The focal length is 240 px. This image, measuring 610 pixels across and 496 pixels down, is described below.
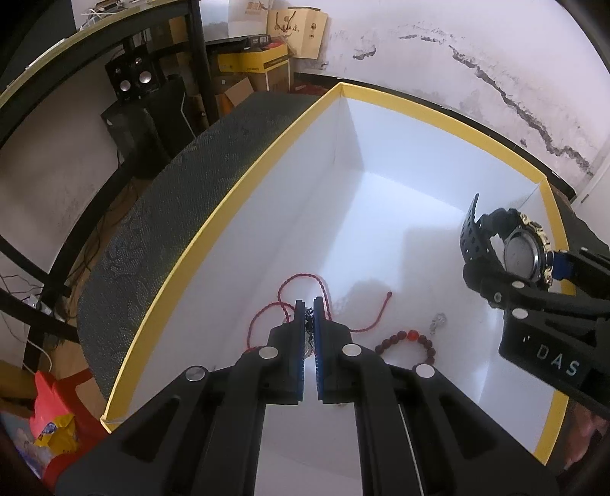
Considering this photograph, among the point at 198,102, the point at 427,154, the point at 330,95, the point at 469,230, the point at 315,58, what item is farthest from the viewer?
the point at 315,58

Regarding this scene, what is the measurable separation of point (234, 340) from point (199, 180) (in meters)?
0.202

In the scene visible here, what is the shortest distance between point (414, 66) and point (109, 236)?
1857mm

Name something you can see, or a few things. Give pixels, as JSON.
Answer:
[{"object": "red cord", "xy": [304, 275]}]

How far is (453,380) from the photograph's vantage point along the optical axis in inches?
6.00

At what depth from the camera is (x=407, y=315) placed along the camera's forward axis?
7.33 inches

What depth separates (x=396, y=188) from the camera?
257 millimetres

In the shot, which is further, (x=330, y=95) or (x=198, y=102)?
(x=198, y=102)

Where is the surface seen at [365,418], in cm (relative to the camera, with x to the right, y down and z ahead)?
(1.6, 4.6, 4.9)

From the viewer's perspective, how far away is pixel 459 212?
24.1 cm

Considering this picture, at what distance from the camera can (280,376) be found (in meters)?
0.071

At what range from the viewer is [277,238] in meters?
0.203

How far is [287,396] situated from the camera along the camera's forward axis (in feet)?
0.217

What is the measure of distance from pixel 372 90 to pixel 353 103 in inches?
1.01

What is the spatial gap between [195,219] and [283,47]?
1149 mm

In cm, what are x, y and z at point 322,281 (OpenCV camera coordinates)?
(1.5, 3.0, 20.2)

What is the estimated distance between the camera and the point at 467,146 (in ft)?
0.572

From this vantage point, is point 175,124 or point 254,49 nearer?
point 175,124
